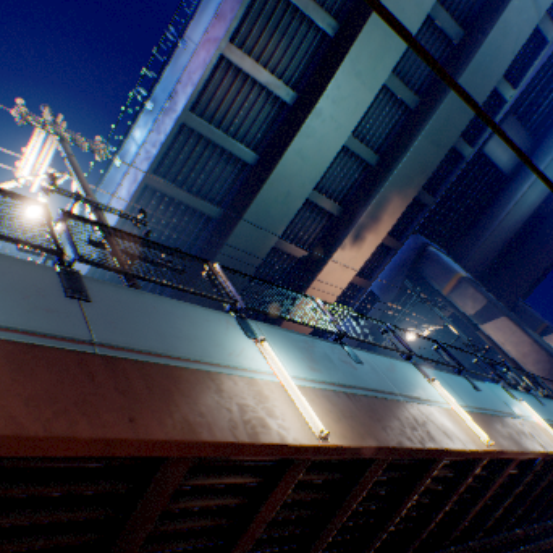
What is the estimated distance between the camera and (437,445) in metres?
8.12

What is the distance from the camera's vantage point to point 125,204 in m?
20.5

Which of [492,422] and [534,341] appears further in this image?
[534,341]

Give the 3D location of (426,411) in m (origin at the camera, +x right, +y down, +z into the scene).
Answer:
(2.79, 2.52, 9.14)

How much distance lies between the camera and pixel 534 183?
30.3 metres

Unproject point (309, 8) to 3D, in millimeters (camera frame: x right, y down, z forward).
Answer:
(1277, -9091, 19044)

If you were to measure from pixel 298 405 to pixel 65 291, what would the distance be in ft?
9.80

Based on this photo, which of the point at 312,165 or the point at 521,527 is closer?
the point at 521,527

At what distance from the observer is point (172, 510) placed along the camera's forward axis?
229 inches

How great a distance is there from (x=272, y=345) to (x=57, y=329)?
3231 mm

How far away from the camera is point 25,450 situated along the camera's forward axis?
4.08 meters

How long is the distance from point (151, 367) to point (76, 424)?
4.30 ft

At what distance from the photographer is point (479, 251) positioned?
104 feet

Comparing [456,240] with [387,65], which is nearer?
[387,65]

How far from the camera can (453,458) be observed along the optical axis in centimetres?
944

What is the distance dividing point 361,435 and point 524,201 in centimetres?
2867

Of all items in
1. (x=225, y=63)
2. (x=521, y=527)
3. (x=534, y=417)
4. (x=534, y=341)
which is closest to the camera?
(x=534, y=417)

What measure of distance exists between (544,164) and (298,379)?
94.1 feet

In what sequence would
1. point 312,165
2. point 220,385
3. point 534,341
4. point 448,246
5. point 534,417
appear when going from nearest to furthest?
point 220,385, point 534,417, point 312,165, point 534,341, point 448,246

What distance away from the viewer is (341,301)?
29419 millimetres

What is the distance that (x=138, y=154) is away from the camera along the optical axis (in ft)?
68.3

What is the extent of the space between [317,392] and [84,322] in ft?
10.8

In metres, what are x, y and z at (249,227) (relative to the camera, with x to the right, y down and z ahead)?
(-0.96, -1.87, 21.46)
